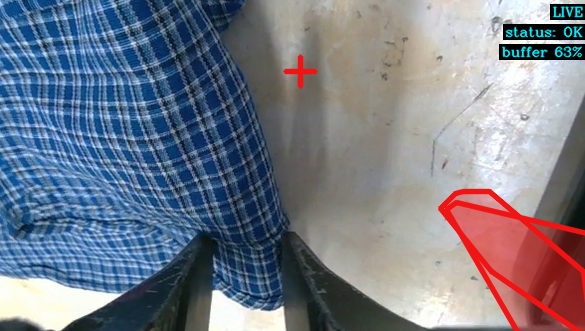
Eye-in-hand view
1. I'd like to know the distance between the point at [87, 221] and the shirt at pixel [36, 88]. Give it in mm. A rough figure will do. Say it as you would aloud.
sixty-one millimetres
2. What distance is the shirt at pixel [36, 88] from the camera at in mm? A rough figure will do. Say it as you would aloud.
one hundred thirty-five millimetres
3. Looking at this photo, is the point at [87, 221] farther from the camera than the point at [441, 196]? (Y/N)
Y
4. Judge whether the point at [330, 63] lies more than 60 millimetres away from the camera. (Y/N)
Y
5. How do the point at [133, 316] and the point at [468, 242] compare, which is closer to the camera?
the point at [133, 316]
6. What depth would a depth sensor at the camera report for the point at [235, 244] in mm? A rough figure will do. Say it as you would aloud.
one hundred thirty-eight millimetres
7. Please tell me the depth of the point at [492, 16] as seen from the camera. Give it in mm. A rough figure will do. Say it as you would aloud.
one hundred sixteen millimetres
